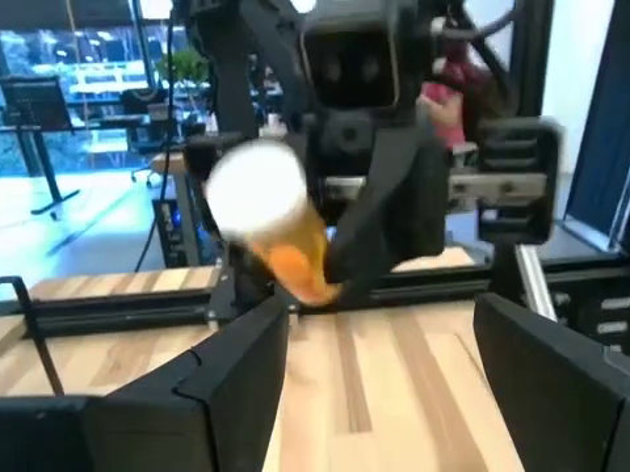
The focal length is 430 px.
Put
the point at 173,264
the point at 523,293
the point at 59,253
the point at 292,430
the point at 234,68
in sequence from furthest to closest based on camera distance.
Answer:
the point at 59,253 → the point at 173,264 → the point at 523,293 → the point at 234,68 → the point at 292,430

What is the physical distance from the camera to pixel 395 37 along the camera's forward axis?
0.188 metres

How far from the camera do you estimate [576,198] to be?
3.004 m

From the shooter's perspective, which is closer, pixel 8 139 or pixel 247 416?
pixel 247 416

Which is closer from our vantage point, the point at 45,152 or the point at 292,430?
the point at 292,430

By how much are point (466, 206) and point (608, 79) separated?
314.9 cm

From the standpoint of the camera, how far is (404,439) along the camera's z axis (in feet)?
1.279

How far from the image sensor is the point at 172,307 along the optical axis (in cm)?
62.0

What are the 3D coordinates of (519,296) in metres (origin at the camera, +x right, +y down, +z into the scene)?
(0.297, 0.089, 0.598)

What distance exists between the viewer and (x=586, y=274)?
60.8cm

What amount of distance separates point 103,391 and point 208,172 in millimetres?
373

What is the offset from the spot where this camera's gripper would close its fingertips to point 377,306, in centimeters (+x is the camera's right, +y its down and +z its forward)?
(7.3, 8.1, 49.9)

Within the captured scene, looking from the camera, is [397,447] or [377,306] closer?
[397,447]

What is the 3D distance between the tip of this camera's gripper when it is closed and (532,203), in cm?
12.6

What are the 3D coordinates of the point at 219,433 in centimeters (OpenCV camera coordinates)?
(-1.4, 2.9, 6.4)

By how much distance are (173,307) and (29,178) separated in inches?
182.01

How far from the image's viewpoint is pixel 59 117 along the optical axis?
4.042 metres

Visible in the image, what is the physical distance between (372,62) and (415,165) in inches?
2.27

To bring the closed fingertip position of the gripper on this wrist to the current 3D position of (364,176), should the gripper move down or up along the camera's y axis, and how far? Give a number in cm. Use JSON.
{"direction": "up", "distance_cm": 5.0}

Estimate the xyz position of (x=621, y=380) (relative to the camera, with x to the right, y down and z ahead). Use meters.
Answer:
(0.045, 0.021, 0.059)

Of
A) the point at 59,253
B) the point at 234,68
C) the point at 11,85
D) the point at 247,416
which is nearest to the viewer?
the point at 247,416

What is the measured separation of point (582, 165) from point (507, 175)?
332.5 centimetres

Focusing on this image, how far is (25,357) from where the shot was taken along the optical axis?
1.855 feet

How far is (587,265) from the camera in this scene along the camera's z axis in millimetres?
633

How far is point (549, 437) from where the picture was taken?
0.235 feet

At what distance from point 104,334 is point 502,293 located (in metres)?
0.566

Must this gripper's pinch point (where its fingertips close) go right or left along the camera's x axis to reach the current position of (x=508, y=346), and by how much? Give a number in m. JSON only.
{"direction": "right", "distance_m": 0.023}
